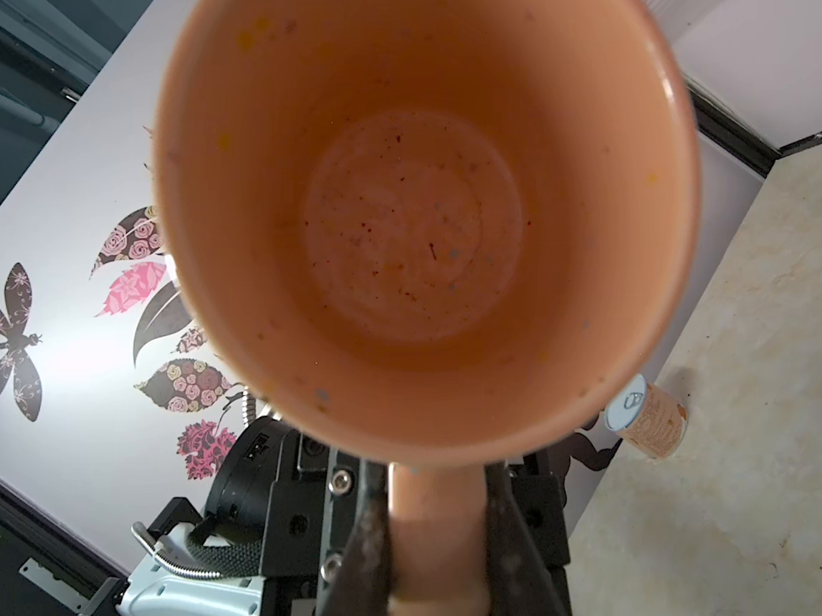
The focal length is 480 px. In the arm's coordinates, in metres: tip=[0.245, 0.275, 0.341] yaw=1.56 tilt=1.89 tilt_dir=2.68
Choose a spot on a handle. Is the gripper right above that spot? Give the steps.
Handle: at (434, 569)
Where the gripper would land: below the image
Gap right in the image ~ -0.002 m
Gap up in the image ~ -0.013 m, after correcting for the viewing angle (in raw pixels, the point is above the landing spot)
Image right, in the arm's axes = (cos(yaw), sin(yaw)) = (cos(1.56), sin(1.56)) = (0.011, 1.000)
Image up, in the arm's axes = (-sin(yaw), cos(yaw)) = (-1.000, 0.011)
Move = gap right * image right + gap up * image up = -0.002 * (0.011, 1.000) + (-0.013) * (-1.000, 0.011) = (0.013, -0.002) m
Goal = tip + move = (0.245, 0.275) + (0.013, -0.002) = (0.258, 0.273) m
Distance to move = sqrt(0.013**2 + (-0.002)**2) = 0.013 m
Lined up (within 0.02 m)? 0.013 < 0.02, so yes
